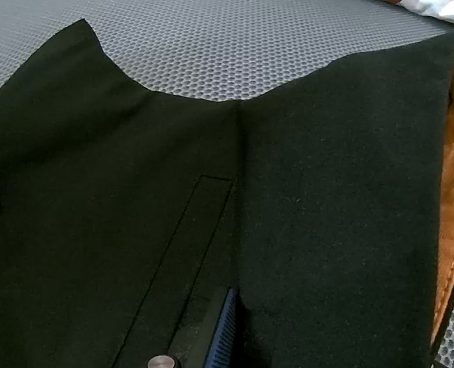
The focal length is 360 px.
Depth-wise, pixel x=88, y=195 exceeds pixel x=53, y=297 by 3.1 centimeters.
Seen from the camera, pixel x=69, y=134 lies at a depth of 20.9 centimeters.
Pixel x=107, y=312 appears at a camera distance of 15.6 centimeters.
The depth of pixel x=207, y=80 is 28.5 centimeters.
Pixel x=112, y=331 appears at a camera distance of 15.0 centimeters.
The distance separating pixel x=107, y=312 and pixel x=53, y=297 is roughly 3.2 centimeters.
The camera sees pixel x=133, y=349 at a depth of 14.5 centimeters.
